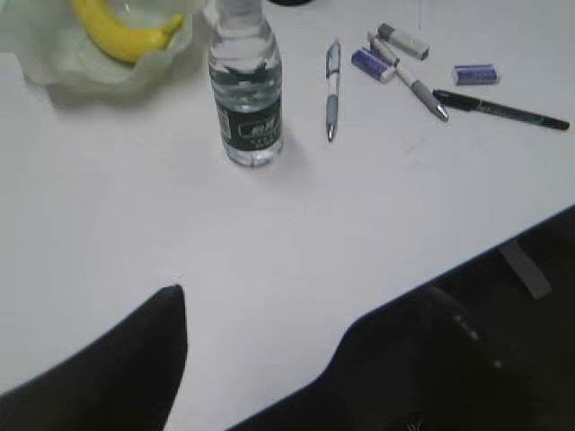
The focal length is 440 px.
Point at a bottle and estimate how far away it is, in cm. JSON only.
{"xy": [244, 53], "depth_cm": 31.9}
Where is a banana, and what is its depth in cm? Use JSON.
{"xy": [122, 42], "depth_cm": 46.6}
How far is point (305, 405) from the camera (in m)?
0.312
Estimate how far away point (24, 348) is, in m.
0.328
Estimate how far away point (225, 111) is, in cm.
36.9
